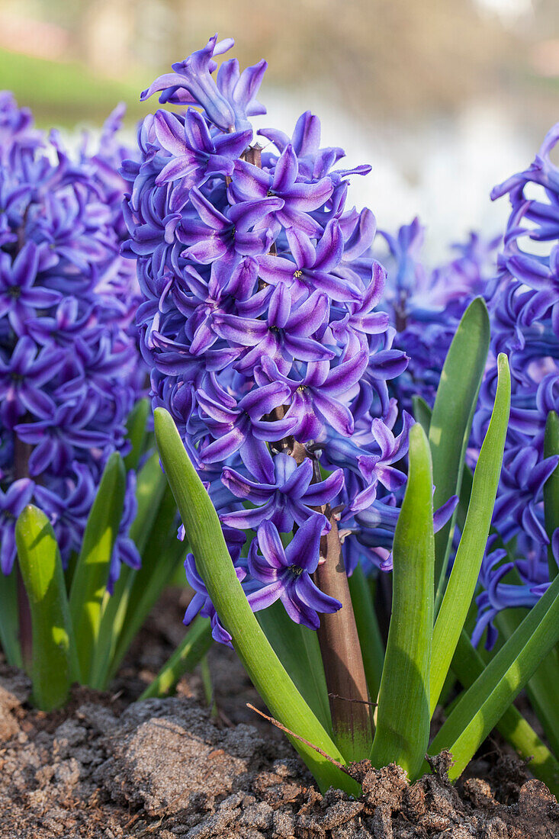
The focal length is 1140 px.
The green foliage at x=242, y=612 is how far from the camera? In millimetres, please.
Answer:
Depth: 317 millimetres.
